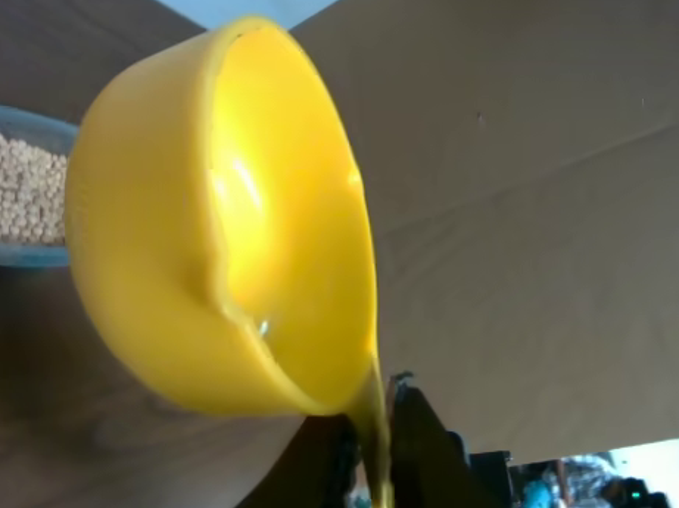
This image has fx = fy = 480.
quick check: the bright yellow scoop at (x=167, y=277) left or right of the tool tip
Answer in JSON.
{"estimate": "left"}

